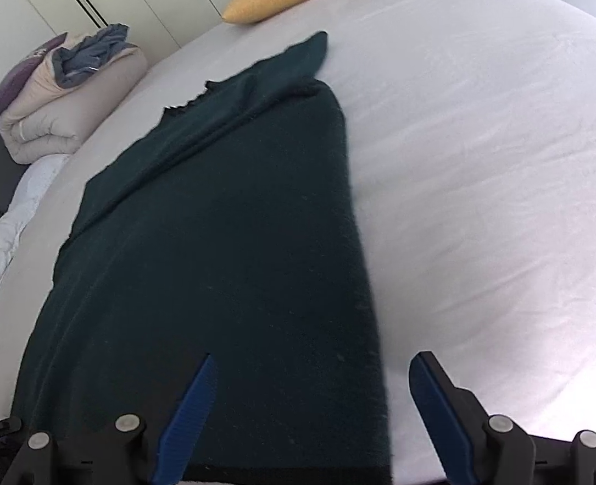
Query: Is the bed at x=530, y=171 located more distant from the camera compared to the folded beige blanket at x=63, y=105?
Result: no
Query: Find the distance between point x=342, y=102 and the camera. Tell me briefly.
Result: About 279 millimeters.
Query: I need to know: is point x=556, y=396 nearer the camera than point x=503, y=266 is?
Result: yes
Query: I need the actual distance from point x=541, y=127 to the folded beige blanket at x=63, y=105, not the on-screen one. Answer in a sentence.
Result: I get 1530 millimeters.
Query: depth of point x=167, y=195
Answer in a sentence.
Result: Its depth is about 323 millimeters.
